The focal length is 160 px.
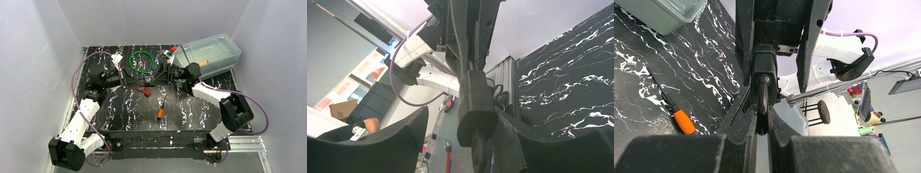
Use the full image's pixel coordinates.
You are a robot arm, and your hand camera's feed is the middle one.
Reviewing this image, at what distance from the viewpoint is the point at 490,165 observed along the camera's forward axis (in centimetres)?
48.0

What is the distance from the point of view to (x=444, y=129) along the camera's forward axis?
86.6 cm

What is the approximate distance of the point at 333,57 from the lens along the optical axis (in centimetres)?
251.9

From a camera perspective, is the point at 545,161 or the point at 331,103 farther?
the point at 331,103

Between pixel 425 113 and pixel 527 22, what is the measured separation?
2.079ft

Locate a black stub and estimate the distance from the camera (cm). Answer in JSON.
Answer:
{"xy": [479, 153], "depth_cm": 10.5}

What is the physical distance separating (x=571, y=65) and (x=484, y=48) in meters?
0.407

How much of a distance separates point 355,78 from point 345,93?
27.4 cm

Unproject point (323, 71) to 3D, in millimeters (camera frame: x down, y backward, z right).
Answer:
(-258, -2410, -2127)

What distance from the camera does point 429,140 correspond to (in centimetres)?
90.2

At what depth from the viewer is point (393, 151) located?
0.073 meters

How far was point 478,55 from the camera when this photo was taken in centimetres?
17.7

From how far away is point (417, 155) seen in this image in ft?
0.377

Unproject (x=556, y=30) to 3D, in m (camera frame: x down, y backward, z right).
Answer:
(-0.227, -0.610, 0.375)

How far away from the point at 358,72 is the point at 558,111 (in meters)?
3.037

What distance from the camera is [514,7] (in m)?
0.601

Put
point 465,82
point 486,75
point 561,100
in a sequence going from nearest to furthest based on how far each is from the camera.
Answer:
point 465,82
point 561,100
point 486,75

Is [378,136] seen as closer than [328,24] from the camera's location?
Yes
